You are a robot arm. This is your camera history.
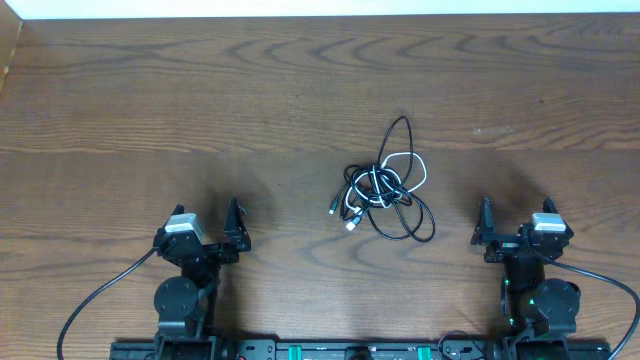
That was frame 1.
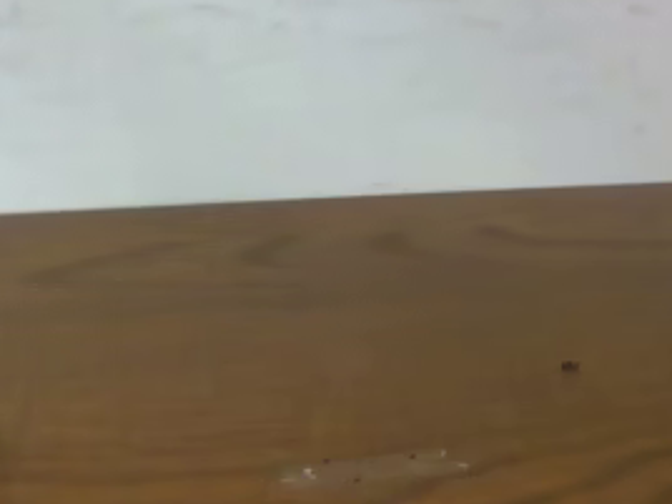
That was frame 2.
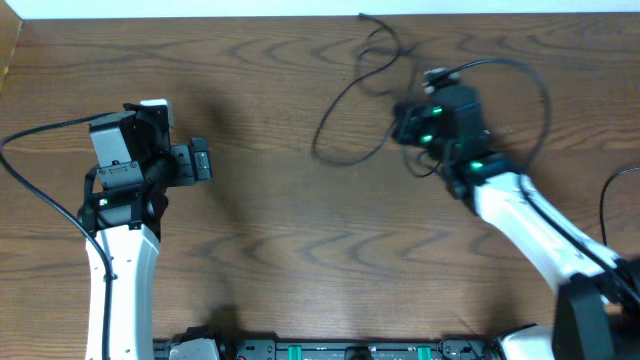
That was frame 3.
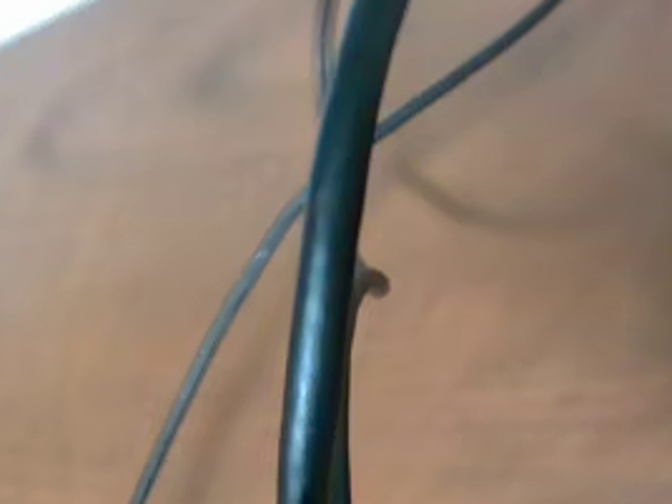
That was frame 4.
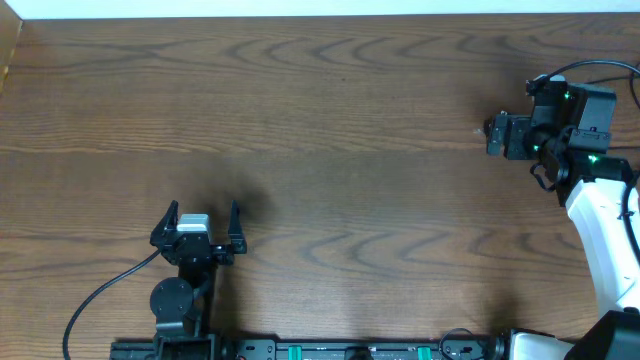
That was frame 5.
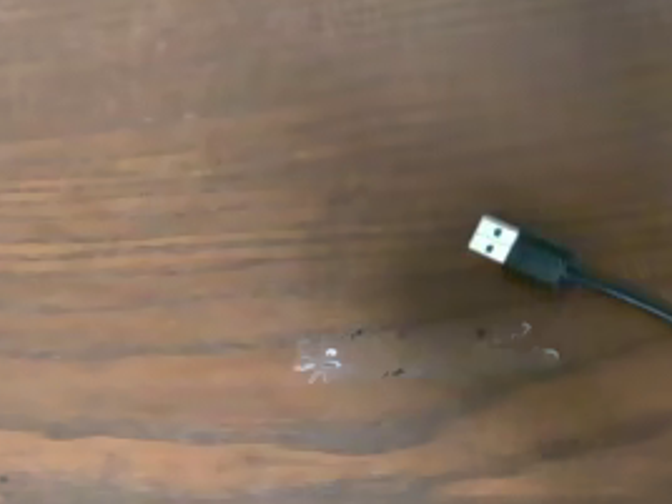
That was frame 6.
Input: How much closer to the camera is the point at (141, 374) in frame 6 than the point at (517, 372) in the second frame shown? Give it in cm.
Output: 16.1
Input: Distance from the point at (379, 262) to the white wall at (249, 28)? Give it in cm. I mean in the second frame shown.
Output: 18.3
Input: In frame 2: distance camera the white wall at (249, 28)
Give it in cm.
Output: 56.4
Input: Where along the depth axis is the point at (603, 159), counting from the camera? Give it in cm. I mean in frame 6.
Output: 27.9
